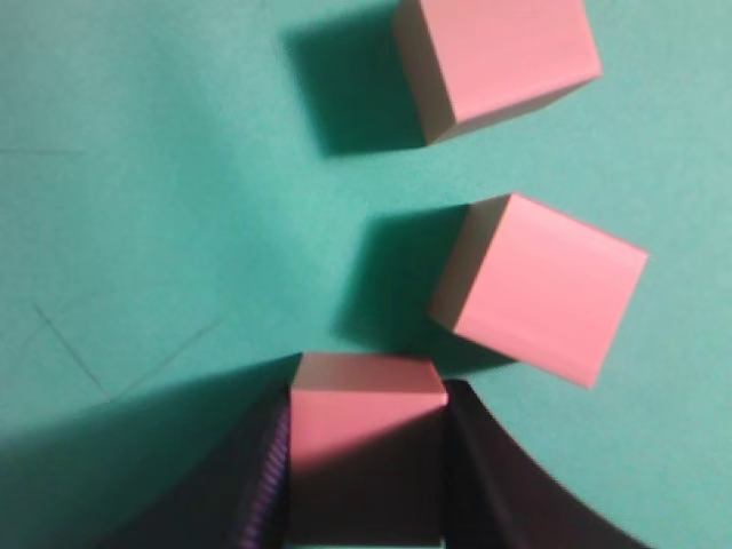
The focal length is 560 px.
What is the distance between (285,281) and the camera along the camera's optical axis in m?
0.136

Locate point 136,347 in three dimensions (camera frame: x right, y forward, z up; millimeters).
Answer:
(-55, 134, -22)

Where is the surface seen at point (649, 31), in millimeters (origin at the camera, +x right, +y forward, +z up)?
(69, 140, 55)

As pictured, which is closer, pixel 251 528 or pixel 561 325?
pixel 251 528

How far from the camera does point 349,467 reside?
0.107 m

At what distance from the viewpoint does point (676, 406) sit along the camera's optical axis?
14.6 centimetres

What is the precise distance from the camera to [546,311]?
114mm

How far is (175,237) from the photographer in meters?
0.133

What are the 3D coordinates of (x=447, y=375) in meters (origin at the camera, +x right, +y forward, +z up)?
(0.020, 0.140, -0.030)

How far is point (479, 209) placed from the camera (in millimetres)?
129

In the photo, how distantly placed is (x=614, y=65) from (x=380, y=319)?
8.5 cm

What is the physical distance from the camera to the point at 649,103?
141 millimetres

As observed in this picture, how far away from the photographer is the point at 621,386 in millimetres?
144

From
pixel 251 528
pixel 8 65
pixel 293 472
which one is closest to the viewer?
pixel 251 528

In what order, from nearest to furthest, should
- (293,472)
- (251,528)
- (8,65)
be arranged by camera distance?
(251,528) → (293,472) → (8,65)

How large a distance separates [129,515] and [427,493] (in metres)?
0.077

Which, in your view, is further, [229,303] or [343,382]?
[229,303]

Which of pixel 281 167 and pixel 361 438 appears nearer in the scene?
pixel 361 438

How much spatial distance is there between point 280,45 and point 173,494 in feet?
0.326

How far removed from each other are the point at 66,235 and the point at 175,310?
0.099ft

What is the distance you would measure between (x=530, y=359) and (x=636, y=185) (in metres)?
0.058

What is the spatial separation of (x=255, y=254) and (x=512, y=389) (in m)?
0.073

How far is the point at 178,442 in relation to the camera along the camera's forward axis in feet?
0.447
